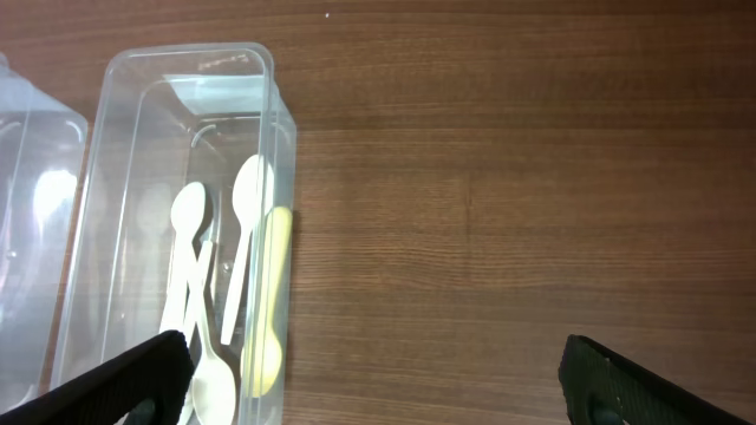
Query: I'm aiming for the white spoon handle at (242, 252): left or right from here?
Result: left
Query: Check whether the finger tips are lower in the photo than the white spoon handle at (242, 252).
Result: yes
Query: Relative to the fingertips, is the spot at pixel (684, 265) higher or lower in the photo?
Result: higher
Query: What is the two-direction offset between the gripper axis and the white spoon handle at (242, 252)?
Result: 0.122 m left and 0.107 m down
